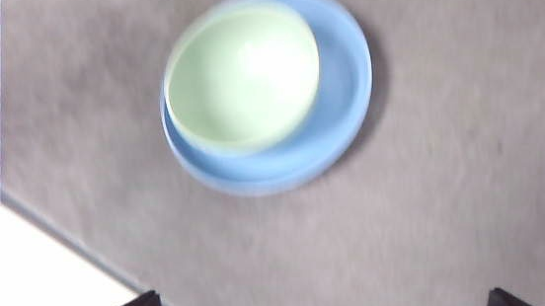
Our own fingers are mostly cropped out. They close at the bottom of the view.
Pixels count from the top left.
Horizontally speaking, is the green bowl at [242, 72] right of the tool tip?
No

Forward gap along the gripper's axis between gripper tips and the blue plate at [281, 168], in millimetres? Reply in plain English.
Projected onto the approach axis, the distance from the fingertips to the blue plate at [281, 168] comes to 276 mm.

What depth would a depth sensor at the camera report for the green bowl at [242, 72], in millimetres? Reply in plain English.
The range from the camera to the green bowl at [242, 72] is 427 mm.

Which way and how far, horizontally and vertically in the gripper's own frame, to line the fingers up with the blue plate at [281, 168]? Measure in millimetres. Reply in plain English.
To line the gripper up with the blue plate at [281, 168] in its own frame, it should move 38 mm left and 48 mm down.

